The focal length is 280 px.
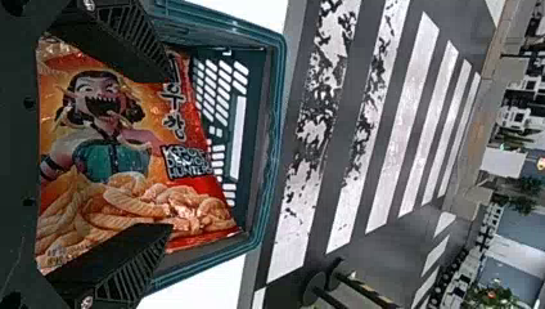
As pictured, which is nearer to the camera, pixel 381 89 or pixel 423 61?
pixel 381 89

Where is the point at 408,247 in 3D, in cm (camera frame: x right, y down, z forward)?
(220.0, 153.8, 450.3)

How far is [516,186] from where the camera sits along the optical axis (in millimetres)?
11372

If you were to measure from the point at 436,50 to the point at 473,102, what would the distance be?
277.1 centimetres

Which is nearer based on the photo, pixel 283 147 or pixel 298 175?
pixel 283 147

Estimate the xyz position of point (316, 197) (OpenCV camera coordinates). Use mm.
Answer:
(332, 334, 2099)

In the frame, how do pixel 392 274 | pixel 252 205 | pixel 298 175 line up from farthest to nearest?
pixel 392 274, pixel 298 175, pixel 252 205

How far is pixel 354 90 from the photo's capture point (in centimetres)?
206.5

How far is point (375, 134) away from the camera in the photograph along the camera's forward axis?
8.249ft

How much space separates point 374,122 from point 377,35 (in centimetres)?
72.5

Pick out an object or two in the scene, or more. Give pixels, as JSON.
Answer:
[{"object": "orange-and-red snack bag", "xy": [129, 142]}]

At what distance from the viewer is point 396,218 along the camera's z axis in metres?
3.629

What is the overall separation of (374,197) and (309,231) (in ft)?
3.589

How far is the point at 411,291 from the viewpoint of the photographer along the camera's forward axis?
5.717 metres

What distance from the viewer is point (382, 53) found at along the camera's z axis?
220.9cm

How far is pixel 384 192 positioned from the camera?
10.041ft

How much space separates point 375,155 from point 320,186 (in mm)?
857

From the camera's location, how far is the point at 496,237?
11843 mm
